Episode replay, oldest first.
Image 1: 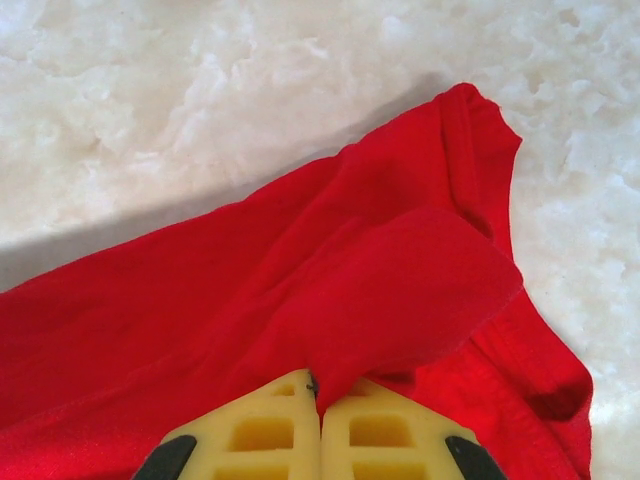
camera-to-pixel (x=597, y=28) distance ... 24.0 centimetres
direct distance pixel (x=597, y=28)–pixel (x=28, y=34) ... 34.9 centimetres
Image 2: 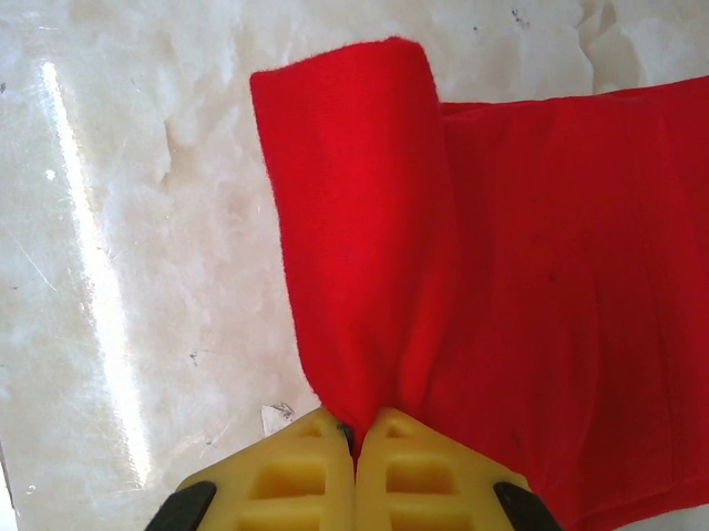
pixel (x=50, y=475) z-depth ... 16.3 centimetres
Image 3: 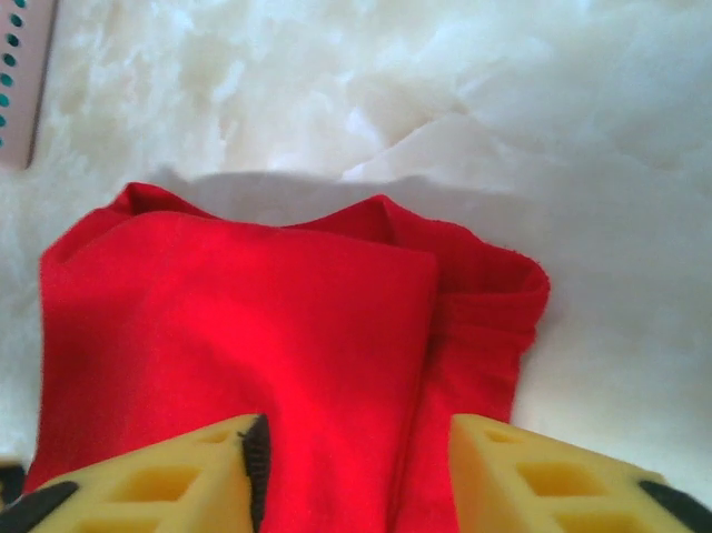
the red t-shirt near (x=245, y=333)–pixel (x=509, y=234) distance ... 9.2 centimetres
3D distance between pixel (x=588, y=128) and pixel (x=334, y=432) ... 12.2 centimetres
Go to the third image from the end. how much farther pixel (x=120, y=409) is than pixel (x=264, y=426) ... 12.0 centimetres
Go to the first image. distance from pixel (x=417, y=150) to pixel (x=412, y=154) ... 0.4 centimetres
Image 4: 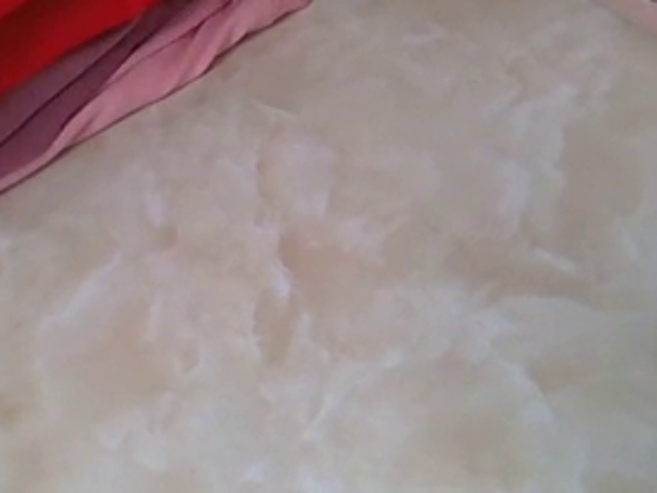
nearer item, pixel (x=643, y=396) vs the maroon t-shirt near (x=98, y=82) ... Pixel (x=643, y=396)
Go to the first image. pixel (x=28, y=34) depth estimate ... 23.7 centimetres
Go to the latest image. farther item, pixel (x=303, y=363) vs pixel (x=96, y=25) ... Pixel (x=96, y=25)
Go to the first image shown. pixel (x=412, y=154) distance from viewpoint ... 21.1 centimetres
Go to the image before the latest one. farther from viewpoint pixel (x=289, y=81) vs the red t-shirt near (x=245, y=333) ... Pixel (x=289, y=81)
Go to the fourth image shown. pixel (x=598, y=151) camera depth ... 30.4 centimetres
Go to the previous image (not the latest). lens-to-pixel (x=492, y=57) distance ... 15.5 centimetres
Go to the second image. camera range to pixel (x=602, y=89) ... 19.1 centimetres
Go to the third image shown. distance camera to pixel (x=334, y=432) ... 12.7 centimetres
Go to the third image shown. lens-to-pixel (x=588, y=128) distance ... 13.6 centimetres
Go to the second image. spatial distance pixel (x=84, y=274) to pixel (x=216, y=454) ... 8.6 centimetres
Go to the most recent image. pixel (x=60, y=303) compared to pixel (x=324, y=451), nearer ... Pixel (x=324, y=451)
